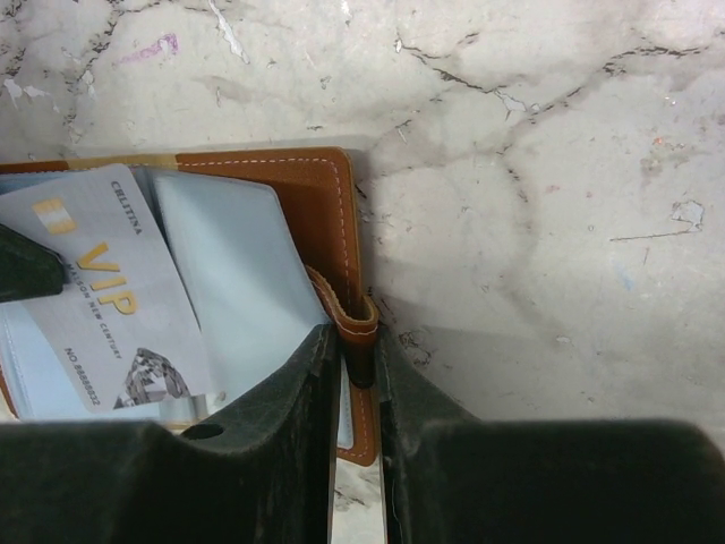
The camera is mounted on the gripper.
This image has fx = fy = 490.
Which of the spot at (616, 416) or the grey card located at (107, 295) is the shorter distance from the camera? That would be the spot at (616, 416).
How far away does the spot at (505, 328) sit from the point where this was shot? Its depth is about 13.7 centimeters.
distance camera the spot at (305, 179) About 14.0 centimeters.
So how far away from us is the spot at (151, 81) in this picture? Approximately 15.3 centimeters.
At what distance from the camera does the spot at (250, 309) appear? 15.6 centimeters or so.
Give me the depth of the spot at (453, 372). Roughly 14.7 centimeters from the viewpoint.
